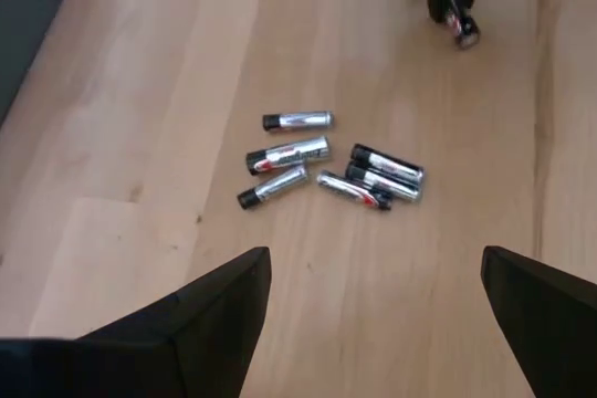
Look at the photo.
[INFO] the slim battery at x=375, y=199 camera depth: 20 centimetres
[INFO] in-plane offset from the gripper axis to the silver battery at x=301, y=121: 4 centimetres left, 3 centimetres up
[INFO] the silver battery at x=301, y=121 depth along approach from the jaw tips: 12 centimetres
